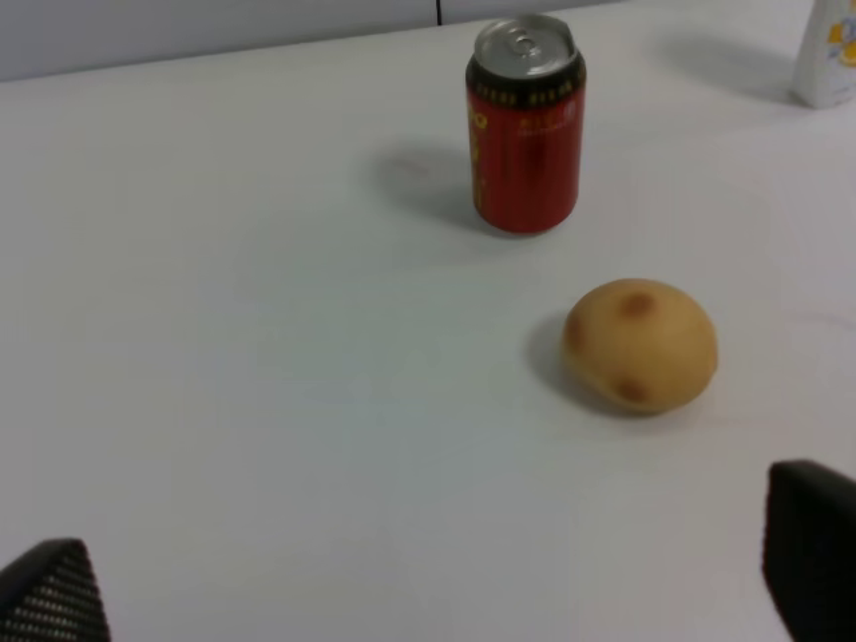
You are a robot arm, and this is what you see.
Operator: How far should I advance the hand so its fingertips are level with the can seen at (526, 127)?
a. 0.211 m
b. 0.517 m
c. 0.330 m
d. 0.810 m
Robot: c
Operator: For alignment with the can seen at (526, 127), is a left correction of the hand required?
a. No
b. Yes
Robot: a
